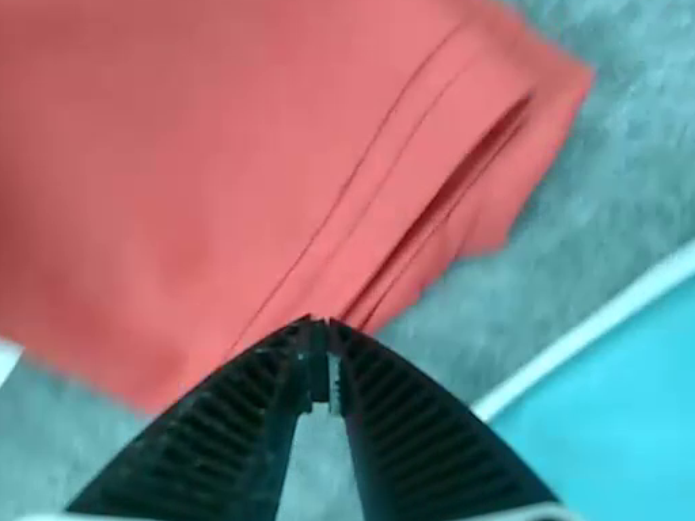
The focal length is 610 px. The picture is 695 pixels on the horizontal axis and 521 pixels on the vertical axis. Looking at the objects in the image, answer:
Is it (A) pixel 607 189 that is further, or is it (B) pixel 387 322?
(B) pixel 387 322

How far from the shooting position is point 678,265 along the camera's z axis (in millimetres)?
169

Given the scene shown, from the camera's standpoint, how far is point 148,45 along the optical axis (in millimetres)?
159

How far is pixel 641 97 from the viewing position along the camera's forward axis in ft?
0.516

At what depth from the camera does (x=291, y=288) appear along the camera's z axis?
18.5 cm

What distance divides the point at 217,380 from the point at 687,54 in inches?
5.38

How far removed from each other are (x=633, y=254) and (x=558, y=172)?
0.034 meters

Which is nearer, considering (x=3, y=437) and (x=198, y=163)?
(x=198, y=163)

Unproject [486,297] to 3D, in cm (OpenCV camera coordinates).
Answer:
(4.2, 1.1, 18.7)

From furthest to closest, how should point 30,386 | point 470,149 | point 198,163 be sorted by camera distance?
point 30,386 → point 198,163 → point 470,149

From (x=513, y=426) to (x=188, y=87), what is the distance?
0.438ft

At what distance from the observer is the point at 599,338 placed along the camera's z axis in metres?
0.175

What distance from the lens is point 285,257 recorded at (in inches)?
7.17

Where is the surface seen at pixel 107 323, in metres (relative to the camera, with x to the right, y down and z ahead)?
(-0.076, 0.020, 0.200)

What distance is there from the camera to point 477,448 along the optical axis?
0.095 metres

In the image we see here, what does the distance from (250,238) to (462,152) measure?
0.218 ft

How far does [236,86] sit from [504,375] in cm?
12.0

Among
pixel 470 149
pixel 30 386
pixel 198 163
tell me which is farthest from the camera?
pixel 30 386

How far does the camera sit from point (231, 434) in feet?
0.321

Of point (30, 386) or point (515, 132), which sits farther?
point (30, 386)

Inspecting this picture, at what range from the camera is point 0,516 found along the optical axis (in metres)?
0.250

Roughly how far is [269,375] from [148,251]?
0.089 meters

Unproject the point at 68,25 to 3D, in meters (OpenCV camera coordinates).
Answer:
(-0.071, -0.060, 0.159)
